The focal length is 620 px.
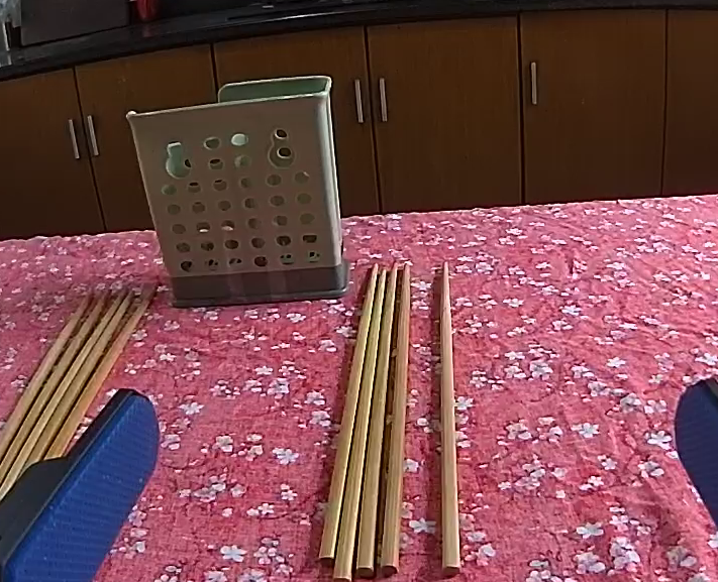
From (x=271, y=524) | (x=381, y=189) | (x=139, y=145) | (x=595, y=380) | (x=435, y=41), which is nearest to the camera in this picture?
(x=271, y=524)

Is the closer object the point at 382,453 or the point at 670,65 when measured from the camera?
the point at 382,453

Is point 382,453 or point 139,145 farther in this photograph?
point 139,145

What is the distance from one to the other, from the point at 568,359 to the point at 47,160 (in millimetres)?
1566

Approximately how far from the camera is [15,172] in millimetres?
1528

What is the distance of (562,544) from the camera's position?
230 mm

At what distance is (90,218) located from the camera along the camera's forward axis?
1.60 m

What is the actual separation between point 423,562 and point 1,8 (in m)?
2.22

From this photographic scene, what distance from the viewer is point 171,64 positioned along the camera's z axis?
1.41 metres

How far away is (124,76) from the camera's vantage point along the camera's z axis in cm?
142.0

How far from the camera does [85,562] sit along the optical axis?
0.09m

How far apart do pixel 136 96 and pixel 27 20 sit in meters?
0.79

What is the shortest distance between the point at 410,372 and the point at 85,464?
265 mm

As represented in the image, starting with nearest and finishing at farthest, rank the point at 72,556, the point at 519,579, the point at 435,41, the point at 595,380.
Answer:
the point at 72,556 < the point at 519,579 < the point at 595,380 < the point at 435,41

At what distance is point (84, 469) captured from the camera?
3.63 inches

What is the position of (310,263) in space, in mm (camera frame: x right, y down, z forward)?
(-33, -18, 424)

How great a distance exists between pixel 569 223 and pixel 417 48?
104.8cm

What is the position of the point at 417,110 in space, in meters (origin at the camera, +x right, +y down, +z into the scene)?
(0.142, -0.444, 1.485)

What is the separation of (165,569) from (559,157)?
1518 mm

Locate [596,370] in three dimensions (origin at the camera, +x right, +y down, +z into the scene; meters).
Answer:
(0.129, 0.046, 0.325)

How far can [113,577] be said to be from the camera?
0.23 m

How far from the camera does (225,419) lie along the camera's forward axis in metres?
0.32

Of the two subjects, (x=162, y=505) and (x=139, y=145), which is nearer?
(x=162, y=505)
